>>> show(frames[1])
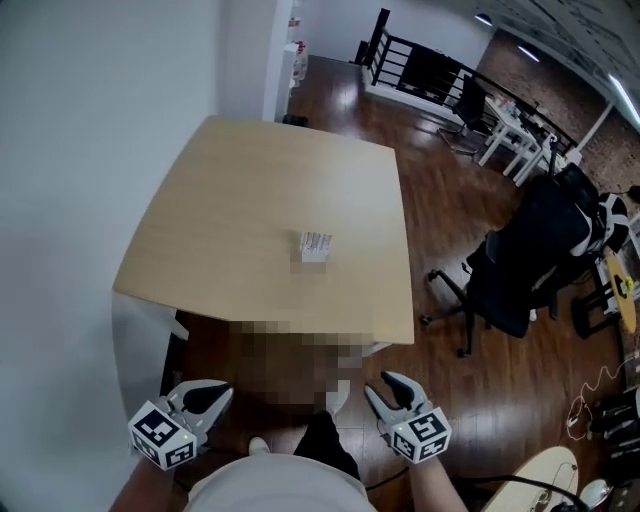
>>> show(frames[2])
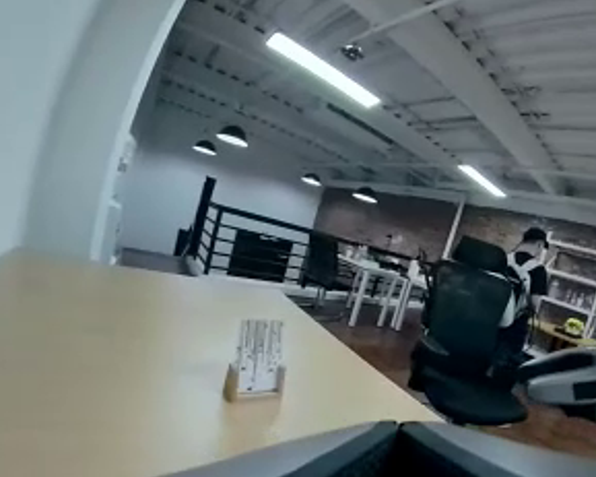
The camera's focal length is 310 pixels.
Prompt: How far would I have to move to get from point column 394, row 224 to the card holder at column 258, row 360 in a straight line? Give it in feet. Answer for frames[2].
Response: about 14.0 ft

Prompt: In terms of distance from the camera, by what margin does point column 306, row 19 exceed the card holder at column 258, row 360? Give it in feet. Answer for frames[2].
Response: about 7.0 ft

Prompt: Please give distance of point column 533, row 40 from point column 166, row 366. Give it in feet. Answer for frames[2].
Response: about 10.1 ft

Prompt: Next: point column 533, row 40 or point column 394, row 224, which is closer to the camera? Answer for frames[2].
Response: point column 533, row 40

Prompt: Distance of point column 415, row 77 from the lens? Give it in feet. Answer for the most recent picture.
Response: about 9.5 ft

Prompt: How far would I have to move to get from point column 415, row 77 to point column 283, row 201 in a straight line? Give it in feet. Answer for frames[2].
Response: about 8.5 ft

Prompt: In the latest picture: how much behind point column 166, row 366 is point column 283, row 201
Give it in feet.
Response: about 13.9 ft

